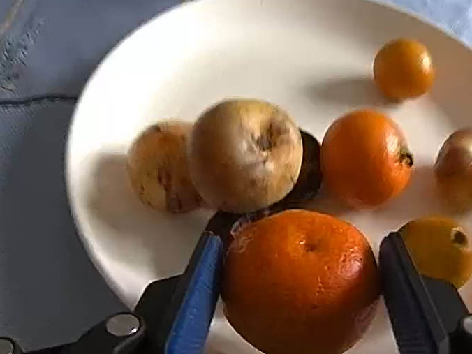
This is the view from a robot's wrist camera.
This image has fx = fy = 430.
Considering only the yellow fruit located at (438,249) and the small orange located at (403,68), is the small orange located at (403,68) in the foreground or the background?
the background
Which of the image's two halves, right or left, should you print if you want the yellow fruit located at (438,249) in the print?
right
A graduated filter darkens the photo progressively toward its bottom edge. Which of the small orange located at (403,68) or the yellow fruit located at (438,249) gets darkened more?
the yellow fruit
